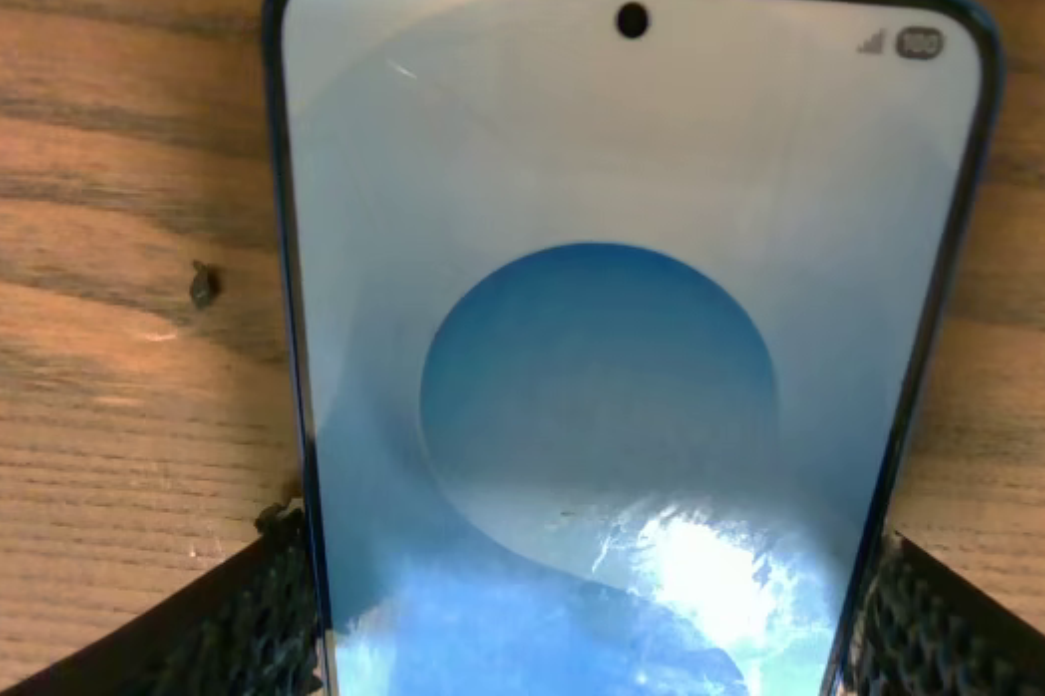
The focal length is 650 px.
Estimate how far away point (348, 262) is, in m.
0.07
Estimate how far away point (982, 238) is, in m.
0.08
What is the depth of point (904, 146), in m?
0.07
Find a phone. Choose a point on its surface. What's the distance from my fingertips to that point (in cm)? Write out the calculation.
Where the fingertips would meet: at (590, 567), depth ≈ 9.5 cm
Phone: at (629, 176), depth ≈ 6.8 cm
Ahead = object depth − fingertip depth = 6.8 − 9.5 = -2.7 cm
Right of the fingertips ≈ 0.4 cm
Down from the fingertips ≈ -5.1 cm
Distance = √(ahead² + right² + down²) = √((-2.7)² + 0.4² + (-5.1)²) = 5.8 cm
